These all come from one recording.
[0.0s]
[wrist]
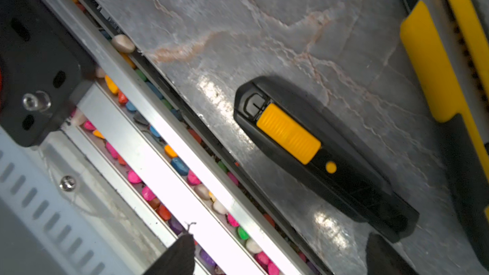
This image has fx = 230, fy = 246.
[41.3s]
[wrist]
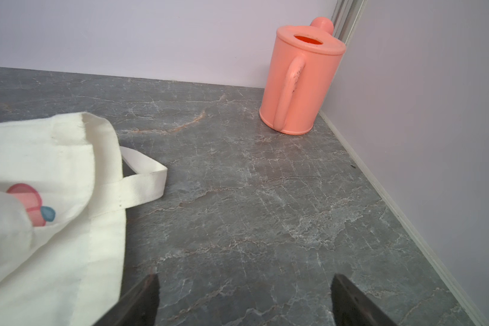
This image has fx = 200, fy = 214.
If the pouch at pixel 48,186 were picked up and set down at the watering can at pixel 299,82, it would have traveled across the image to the right.
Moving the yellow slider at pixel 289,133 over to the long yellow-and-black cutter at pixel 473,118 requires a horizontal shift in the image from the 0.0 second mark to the right.
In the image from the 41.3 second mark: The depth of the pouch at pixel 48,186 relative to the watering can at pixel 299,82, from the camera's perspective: closer.
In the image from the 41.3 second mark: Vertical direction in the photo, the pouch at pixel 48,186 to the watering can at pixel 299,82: up.
